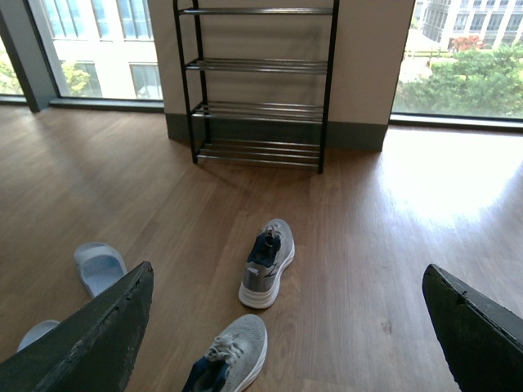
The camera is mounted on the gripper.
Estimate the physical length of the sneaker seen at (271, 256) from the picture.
0.224 meters.
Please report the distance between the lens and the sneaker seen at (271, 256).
0.690 meters.
